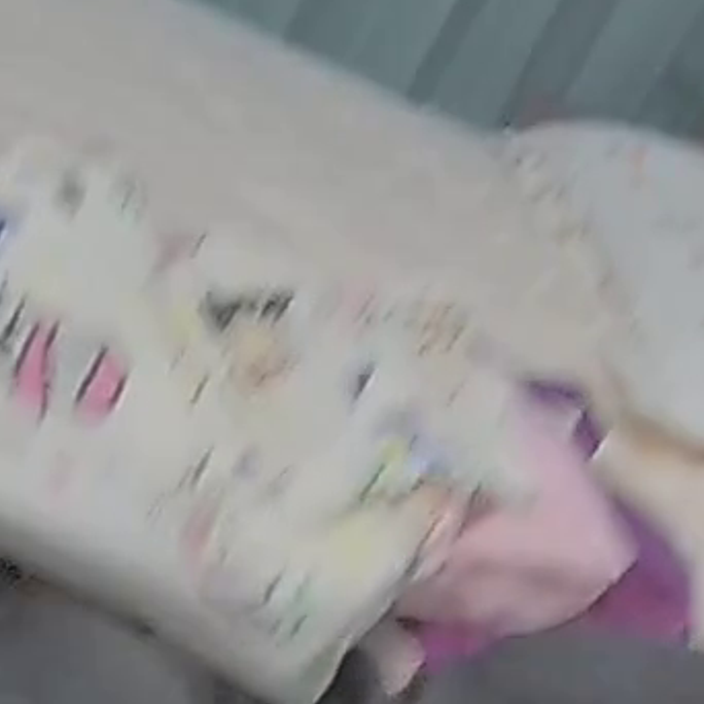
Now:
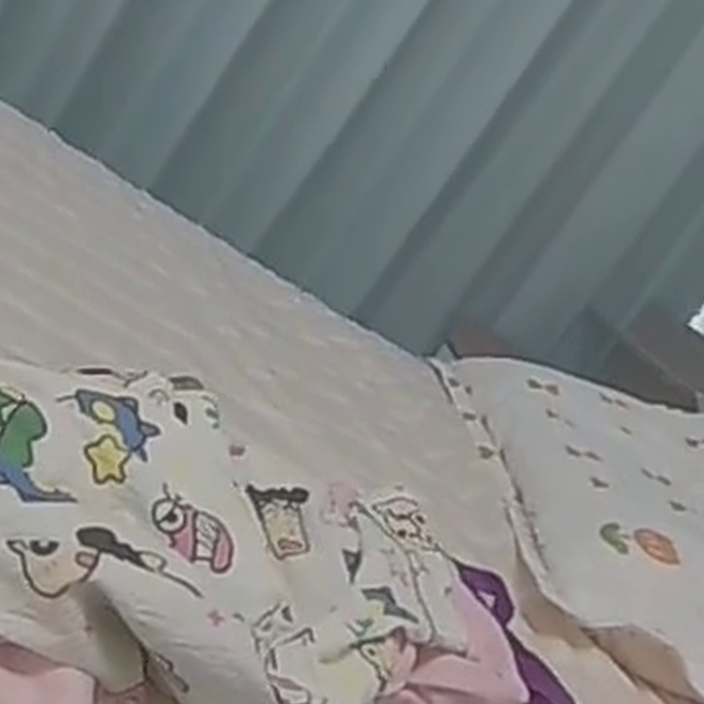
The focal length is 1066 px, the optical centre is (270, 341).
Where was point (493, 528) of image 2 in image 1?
[571, 324]
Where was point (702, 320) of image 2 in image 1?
out of view
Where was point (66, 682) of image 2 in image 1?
out of view
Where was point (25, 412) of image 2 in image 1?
out of view
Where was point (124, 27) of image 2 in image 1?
out of view
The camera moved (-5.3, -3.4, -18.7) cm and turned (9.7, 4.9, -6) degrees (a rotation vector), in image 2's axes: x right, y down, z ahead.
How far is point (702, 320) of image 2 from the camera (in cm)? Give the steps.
Same point in image 1: out of view, so can't triangulate
Depth by eye ≈ 176.5 cm
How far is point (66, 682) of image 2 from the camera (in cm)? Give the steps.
Same point in image 1: out of view, so can't triangulate
Depth by eye ≈ 39.1 cm
